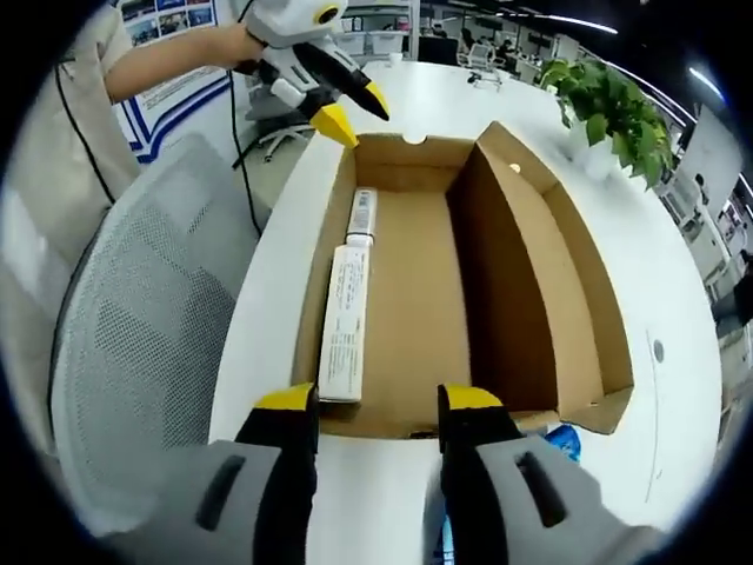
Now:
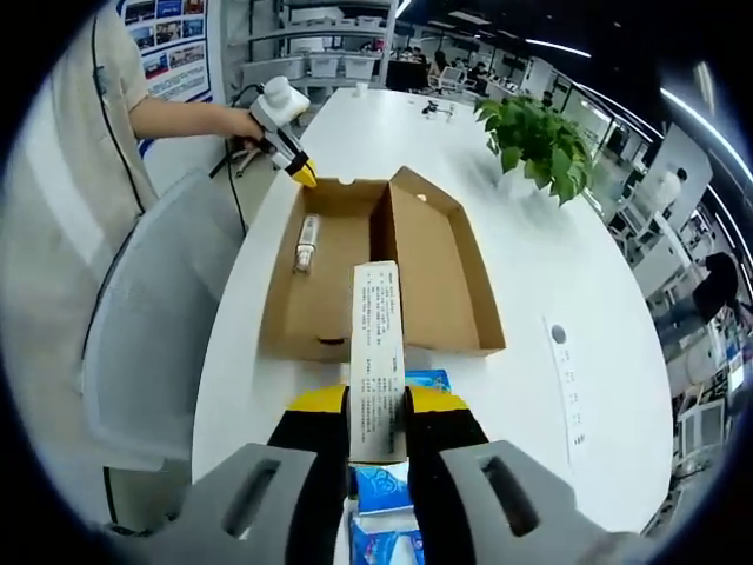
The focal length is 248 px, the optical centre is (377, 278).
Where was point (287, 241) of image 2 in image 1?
[330, 230]
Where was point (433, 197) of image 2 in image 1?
[528, 167]
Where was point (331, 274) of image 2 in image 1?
[402, 280]
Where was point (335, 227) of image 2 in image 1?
[401, 207]
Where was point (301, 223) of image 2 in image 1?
[350, 201]
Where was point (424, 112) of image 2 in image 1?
[469, 81]
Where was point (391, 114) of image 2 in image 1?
[433, 84]
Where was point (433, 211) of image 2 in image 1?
[530, 186]
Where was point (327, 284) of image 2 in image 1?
[398, 296]
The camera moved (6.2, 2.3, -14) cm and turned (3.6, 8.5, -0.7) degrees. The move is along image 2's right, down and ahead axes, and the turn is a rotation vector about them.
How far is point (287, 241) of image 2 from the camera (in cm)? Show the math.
Match in image 1: (330, 230)
Lens distortion: small
With the camera's turn undone = (330, 230) rotated by (-3.6, -8.5, 0.7) degrees = (292, 244)
Shift in x = 292 − 287 = 5 px, too small to triangulate
Depth by eye ≈ 33.8 cm
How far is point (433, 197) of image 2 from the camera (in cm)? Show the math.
Match in image 1: (528, 167)
Lens distortion: too large to triangulate
Depth by eye ≈ 45.1 cm
